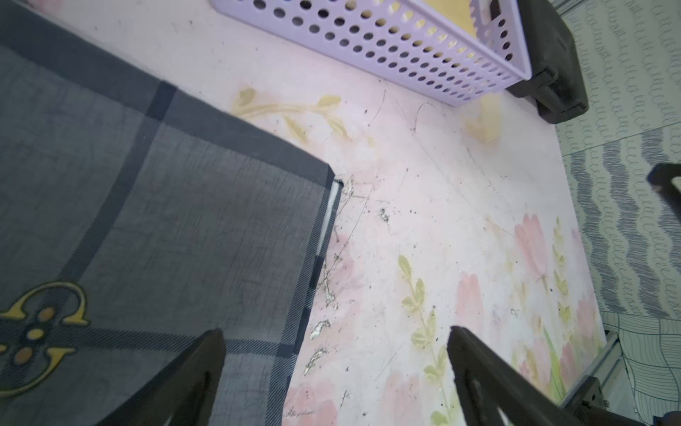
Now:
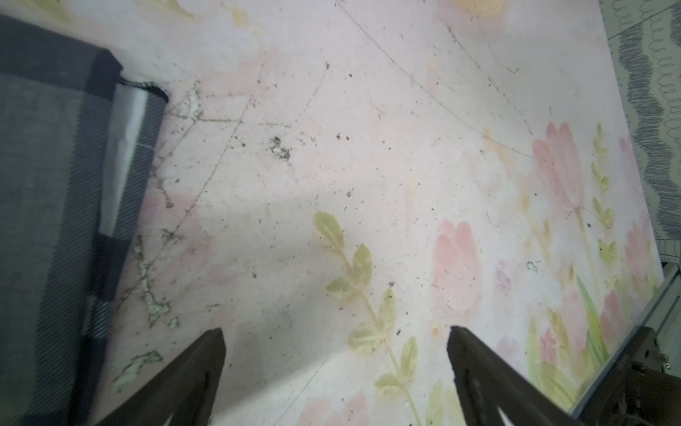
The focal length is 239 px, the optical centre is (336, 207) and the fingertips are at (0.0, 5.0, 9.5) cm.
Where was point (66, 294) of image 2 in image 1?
[304, 283]
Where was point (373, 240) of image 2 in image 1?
[425, 277]
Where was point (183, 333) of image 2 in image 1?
[339, 313]
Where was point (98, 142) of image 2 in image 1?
[324, 210]
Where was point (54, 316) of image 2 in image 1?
[299, 293]
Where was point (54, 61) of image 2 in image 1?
[317, 172]
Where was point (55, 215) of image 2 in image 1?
[305, 243]
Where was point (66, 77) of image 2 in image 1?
[320, 181]
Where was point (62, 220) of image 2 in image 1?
[307, 246]
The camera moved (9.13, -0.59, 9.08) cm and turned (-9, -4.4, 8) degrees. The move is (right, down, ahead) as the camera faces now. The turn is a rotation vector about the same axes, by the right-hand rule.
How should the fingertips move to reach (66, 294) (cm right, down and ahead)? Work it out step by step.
Match in image 1: (304, 283)
Lens distortion: small
Without the rotation = (304, 283) rotated by (9, 4.4, -8) degrees = (331, 245)
Disparity in x = 331 - 66 = 265 px
Pixels from centre = 331 - 336 = -5 px
Depth = (focal length * move right - pixels from centre * move ahead) / disparity = (239 * 9.13 - (-5) * 9.08) / 265 = (2182.07 - (-45.4)) / 265 = 2227.47 / 265 = 8.4 cm
Right of the camera: about -9.5 cm
Down from the camera: about 2.9 cm
From the fingertips = (right, down, depth) - fingertips = (-9.5, 2.9, 8.4) - (0.0, 5.0, 9.5) = (-9.5, -2.1, -1.1) cm
Would the fingertips close on that exact spot? no
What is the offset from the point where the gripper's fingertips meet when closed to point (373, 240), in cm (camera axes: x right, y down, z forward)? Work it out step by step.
Match in image 1: (425, 277)
Lens distortion: small
Without the rotation = (425, 277) rotated by (9, 4.4, -8) degrees = (450, 225)
Disparity in x = 450 - 373 = 77 px
Pixels from centre = 450 - 336 = 114 px
Depth = (focal length * move right - pixels from centre * move ahead) / disparity = (239 * 9.13 - 114 * 9.08) / 77 = (2182.07 - 1035.12) / 77 = 1146.95 / 77 = 14.9 cm
Right of the camera = (x - centre x) * depth / focal length = (373 - 336) * 14.9 / 239 = 2.3 cm
Down from the camera = (y - centre y) * depth / focal length = (240 - 207) * 14.9 / 239 = 2.1 cm
From the fingertips = (right, down, depth) - fingertips = (2.3, 2.1, 14.9) - (0.0, 5.0, 9.5) = (2.3, -2.9, 5.4) cm
Would the fingertips close on that exact spot? no
